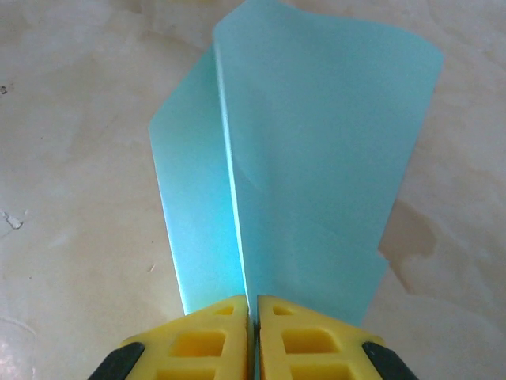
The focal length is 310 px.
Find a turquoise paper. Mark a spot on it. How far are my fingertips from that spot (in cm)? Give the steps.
Where the fingertips would meet: at (255, 311), depth ≈ 9.3 cm
Turquoise paper: at (324, 95), depth ≈ 13.3 cm
Ahead = object depth - fingertip depth = 13.3 - 9.3 = 4.0 cm
Right of the fingertips ≈ 3.0 cm
Down from the fingertips ≈ -7.7 cm
Straight-line distance = √(ahead² + right² + down²) = √(4.0² + 3.0² + (-7.7)²) = 9.2 cm
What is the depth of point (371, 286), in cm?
10.6
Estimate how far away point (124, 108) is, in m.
0.12
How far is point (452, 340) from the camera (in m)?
0.10
